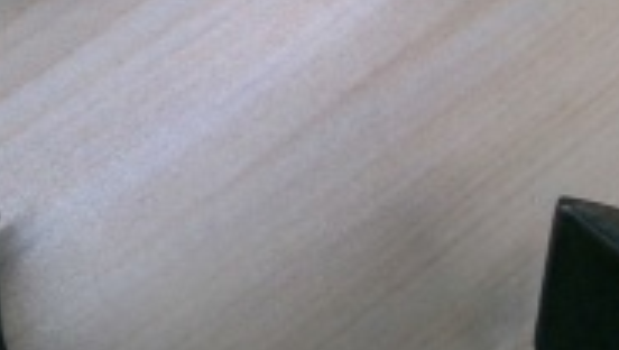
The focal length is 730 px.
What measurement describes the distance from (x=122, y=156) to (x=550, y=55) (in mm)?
74

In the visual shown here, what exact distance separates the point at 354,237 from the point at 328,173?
1.1cm

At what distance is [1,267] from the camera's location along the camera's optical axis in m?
0.099

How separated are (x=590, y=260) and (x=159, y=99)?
6.3 cm

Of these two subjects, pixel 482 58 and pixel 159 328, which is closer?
pixel 159 328

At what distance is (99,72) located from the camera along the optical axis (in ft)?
0.361

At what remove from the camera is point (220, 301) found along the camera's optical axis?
106mm

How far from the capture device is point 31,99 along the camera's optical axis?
10.6 centimetres

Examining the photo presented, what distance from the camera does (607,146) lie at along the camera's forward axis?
0.422 feet

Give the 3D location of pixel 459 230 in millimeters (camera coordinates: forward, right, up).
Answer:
(119, 23, -9)

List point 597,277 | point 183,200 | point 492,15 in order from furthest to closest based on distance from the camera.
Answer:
point 492,15 → point 183,200 → point 597,277

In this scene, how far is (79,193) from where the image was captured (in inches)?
4.12

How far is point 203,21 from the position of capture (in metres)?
0.116

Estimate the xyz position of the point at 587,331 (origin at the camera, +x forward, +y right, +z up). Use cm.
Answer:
(9.0, 3.2, -1.8)

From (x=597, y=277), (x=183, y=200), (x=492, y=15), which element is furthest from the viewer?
(x=492, y=15)

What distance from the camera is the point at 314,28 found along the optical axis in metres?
0.121

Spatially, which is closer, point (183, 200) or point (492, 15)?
point (183, 200)

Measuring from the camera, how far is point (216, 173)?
0.111 m

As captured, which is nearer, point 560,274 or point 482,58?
point 560,274

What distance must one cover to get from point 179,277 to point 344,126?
3.5 centimetres

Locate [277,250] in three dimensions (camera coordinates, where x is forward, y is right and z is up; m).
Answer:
(0.110, -0.005, -0.011)

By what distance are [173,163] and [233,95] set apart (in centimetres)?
1.5

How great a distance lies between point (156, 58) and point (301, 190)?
3.0cm
